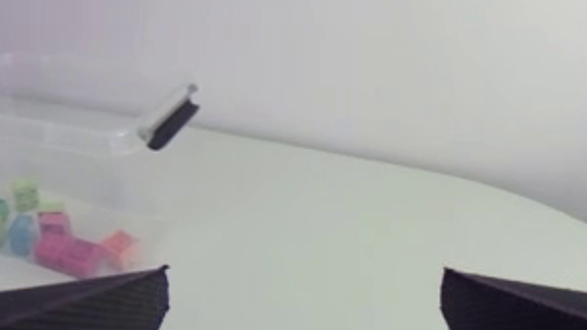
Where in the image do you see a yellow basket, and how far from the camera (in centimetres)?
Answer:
no yellow basket in this image
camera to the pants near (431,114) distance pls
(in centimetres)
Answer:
not in frame
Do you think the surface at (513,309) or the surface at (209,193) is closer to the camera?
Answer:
the surface at (513,309)
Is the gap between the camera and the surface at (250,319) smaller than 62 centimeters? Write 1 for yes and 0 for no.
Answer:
1
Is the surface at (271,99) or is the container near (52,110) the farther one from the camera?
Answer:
the surface at (271,99)
